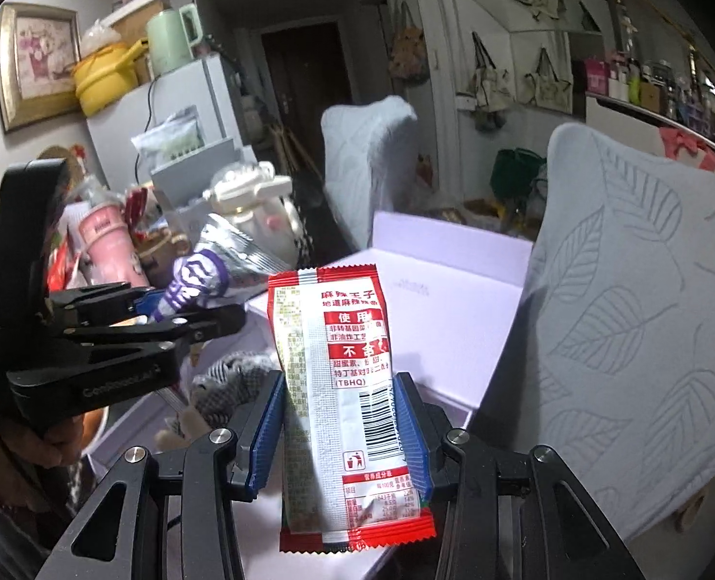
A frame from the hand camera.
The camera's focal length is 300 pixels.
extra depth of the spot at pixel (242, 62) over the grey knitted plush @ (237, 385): 88.2 inches
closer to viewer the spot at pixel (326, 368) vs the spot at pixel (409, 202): the spot at pixel (326, 368)
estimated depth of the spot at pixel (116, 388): 3.2 inches
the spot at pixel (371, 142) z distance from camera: 13.2 inches
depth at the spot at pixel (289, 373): 4.6 inches
